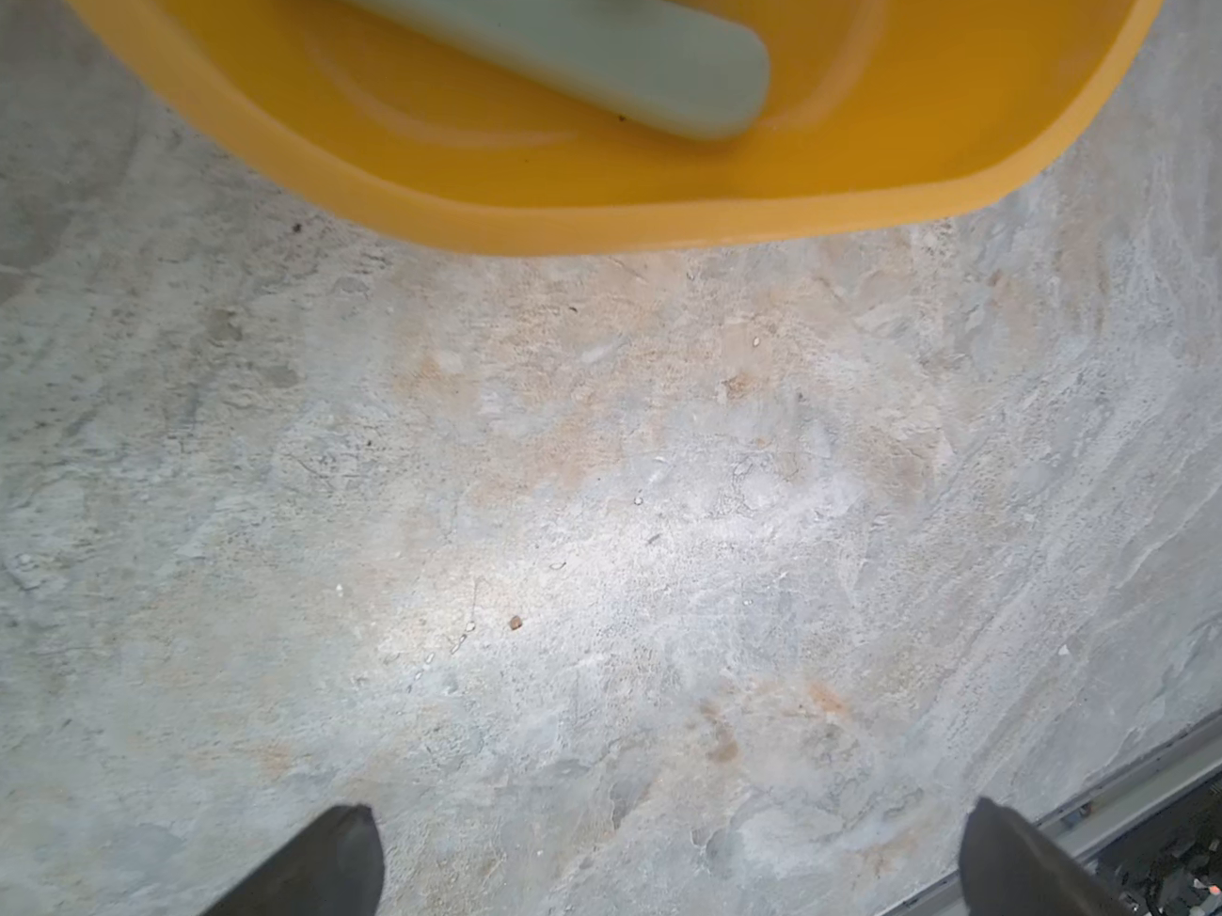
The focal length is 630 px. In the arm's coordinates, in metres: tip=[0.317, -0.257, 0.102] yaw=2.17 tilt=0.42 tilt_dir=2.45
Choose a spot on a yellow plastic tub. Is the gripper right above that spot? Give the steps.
Yellow plastic tub: at (952, 6)
Going straight down, the gripper lands at: (548, 559)
Gap right in the image ~ 0.088 m
Gap up in the image ~ 0.119 m
Image right, in the arm's axes = (cos(yaw), sin(yaw)) = (cos(2.17), sin(2.17)) = (-0.564, 0.826)
Image up, in the arm's axes = (-sin(yaw), cos(yaw)) = (-0.826, -0.564)
Move = gap right * image right + gap up * image up = 0.088 * (-0.564, 0.826) + 0.119 * (-0.826, -0.564) = (-0.148, 0.006) m
Target = tip + move = (0.317, -0.257) + (-0.148, 0.006) = (0.169, -0.251) m
Length of the move = sqrt((-0.148)**2 + 0.006**2) = 0.148 m
Lined up (within 0.02 m)? 0.148 >= 0.02, so no
